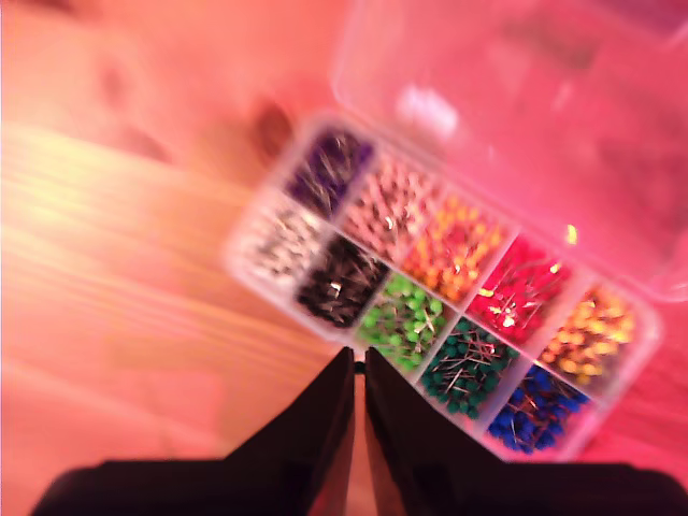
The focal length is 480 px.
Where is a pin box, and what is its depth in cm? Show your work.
Pixel: (500, 280)
Edges: (336, 92), (650, 304)
Size in the image = sqrt((650 - 336)^2 + (304 - 92)^2) = 379 px
True size ≈ 12.2 cm
Depth = focal length * true size / size in the image = 480 * 12.2 / 379 = 15.5 cm
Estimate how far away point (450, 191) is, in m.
0.157
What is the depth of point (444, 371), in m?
0.161
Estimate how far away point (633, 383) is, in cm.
16.0
